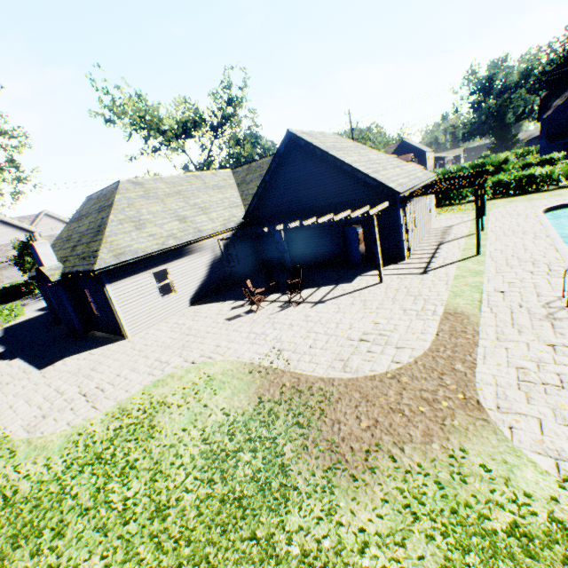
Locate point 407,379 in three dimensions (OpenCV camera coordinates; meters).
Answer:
(2.83, 2.18, 6.50)

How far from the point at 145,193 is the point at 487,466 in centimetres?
1977

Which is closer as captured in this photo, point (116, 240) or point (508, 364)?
point (508, 364)

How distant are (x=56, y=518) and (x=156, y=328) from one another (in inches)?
358

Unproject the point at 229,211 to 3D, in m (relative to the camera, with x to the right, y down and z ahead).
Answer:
(-3.77, -5.00, 19.62)

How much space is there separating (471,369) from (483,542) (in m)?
3.55

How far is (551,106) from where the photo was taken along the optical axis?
4781 centimetres

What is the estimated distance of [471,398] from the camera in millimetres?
5578

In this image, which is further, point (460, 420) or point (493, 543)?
point (460, 420)

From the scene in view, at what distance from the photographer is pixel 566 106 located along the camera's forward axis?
45875mm

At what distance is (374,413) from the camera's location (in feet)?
19.0

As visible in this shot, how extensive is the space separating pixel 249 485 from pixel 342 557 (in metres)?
1.81

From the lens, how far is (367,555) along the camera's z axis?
365 centimetres

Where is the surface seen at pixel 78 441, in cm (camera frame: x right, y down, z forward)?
(-507, 389, 701)

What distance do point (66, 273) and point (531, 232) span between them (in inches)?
927

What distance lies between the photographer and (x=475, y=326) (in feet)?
25.8

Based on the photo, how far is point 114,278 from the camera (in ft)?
42.1

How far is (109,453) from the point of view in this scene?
6430 mm

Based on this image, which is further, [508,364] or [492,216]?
[492,216]

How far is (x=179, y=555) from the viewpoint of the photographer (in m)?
4.15

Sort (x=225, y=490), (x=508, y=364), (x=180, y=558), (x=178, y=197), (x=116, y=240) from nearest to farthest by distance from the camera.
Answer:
(x=180, y=558) < (x=225, y=490) < (x=508, y=364) < (x=116, y=240) < (x=178, y=197)

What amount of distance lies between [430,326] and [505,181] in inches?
1009

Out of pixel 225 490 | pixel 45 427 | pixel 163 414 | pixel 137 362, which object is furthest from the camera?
pixel 137 362
